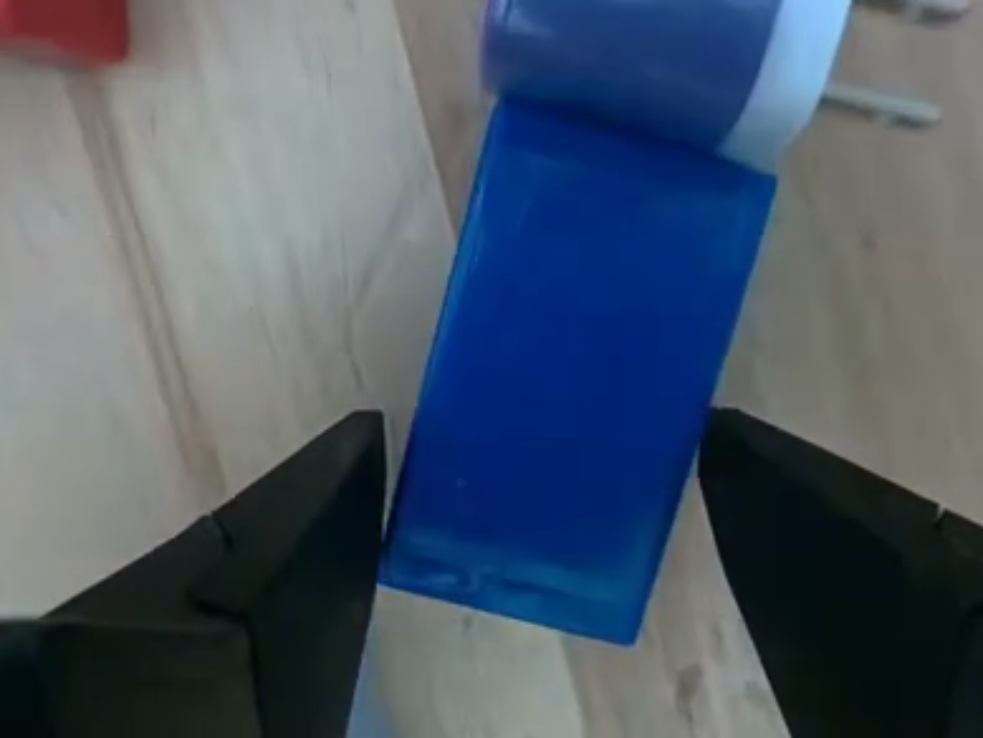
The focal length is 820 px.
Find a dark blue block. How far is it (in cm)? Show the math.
Location: (617, 221)
Edge pixels: (511, 615), (638, 136)
Apparent size = √((638 − 511)² + (615 − 136)²) = 496 px
Physical size ≈ 5.9 cm
Distance from the camera = focal length × physical size ÷ apparent size = 820 × 5.9 ÷ 496 = 9.8 cm
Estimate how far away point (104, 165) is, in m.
0.118
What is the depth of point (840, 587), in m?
0.073
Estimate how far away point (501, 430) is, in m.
0.096
